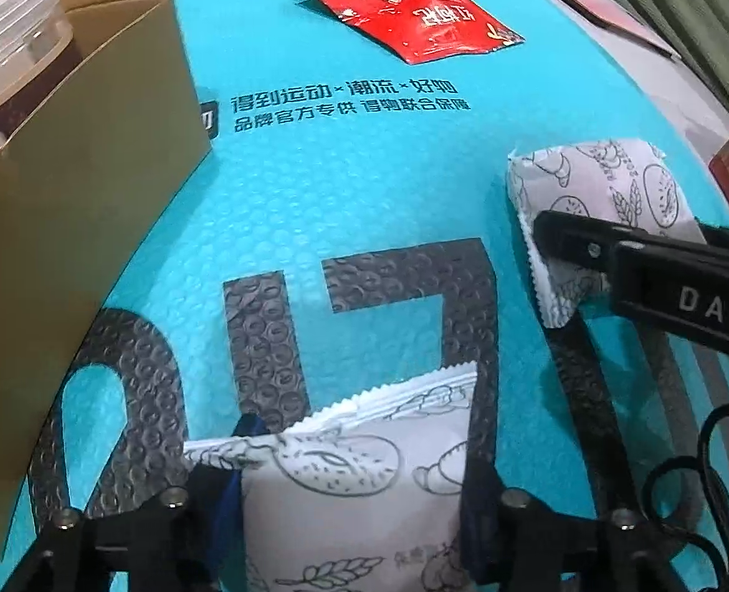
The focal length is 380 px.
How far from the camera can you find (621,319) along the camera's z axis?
0.496ft

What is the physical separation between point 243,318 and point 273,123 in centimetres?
10.9

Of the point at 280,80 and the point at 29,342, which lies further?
the point at 280,80

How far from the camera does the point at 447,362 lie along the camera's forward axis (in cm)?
13.5

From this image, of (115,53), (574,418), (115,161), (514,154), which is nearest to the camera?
(115,53)

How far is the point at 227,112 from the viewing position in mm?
185

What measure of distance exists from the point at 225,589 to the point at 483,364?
122mm

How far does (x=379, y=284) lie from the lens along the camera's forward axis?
0.15 meters

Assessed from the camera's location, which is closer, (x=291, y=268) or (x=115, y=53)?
(x=115, y=53)

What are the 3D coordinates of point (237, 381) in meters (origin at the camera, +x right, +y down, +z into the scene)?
(-0.044, 0.029, 0.125)

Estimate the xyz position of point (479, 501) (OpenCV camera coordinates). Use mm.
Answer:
(28, 48, 79)

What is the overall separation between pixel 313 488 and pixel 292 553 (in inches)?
0.67

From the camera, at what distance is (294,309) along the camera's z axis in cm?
13.8

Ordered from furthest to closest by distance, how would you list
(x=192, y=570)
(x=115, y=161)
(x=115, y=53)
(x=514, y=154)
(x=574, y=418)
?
1. (x=514, y=154)
2. (x=574, y=418)
3. (x=115, y=161)
4. (x=115, y=53)
5. (x=192, y=570)

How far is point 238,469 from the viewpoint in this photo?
87 millimetres

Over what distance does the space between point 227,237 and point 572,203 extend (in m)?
0.14

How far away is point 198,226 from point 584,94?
11.39 inches

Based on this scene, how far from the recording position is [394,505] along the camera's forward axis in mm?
79

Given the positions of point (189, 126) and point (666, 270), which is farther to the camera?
point (189, 126)

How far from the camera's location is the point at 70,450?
0.342ft

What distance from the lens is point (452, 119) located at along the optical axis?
19.5cm

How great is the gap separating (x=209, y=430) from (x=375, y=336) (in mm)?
67

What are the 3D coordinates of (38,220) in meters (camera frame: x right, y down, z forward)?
(-0.097, -0.025, 0.083)
